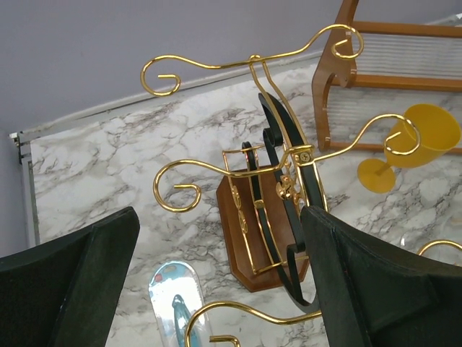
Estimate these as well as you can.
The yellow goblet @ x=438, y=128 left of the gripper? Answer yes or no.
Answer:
No.
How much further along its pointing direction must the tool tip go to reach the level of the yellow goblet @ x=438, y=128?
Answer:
Around 10 in.
